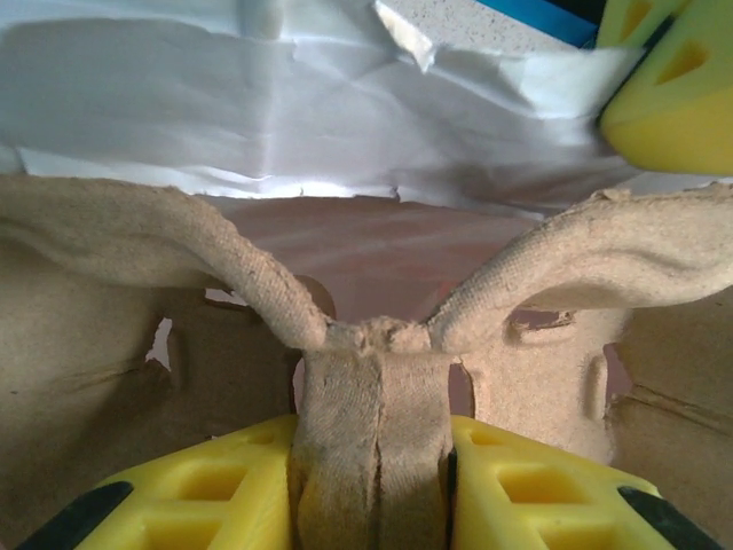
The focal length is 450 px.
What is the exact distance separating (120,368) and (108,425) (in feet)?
0.04

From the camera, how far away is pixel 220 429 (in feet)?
0.34

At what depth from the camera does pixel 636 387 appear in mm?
121

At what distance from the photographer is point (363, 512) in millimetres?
64

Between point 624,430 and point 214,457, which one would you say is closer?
point 214,457

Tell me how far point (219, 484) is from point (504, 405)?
0.07 m

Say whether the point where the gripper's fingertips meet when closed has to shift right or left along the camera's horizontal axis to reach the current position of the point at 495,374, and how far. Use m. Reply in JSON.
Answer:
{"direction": "right", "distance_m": 0.028}

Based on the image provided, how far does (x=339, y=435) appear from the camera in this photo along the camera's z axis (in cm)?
6.5

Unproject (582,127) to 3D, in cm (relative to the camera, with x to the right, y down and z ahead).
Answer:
(3.4, -2.3, 7.0)

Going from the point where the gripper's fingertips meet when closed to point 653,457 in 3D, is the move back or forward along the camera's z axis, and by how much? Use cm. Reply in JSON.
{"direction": "forward", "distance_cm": 2.3}

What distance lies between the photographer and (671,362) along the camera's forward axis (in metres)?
0.11

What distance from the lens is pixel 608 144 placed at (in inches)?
2.88

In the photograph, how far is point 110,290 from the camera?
0.305ft

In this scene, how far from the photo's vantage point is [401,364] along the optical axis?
0.217 ft

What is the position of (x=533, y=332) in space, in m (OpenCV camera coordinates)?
(0.039, 0.014, 0.103)

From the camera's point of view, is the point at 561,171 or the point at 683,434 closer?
the point at 561,171

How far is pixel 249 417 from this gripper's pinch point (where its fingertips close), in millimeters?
28

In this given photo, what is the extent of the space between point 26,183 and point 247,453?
52mm

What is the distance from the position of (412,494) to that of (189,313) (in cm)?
6.4

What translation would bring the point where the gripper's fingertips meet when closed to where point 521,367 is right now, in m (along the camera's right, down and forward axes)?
(0.035, -0.012, 0.012)

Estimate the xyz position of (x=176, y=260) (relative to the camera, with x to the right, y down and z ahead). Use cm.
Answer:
(-3.1, -0.2, 7.3)

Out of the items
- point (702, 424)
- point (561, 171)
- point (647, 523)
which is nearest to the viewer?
point (647, 523)

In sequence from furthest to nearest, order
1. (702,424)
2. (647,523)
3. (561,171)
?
(702,424), (561,171), (647,523)

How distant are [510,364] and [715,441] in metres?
0.05

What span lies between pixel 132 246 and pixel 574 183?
8.1 centimetres

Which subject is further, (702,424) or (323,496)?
(702,424)

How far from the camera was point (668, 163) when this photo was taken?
0.07 meters
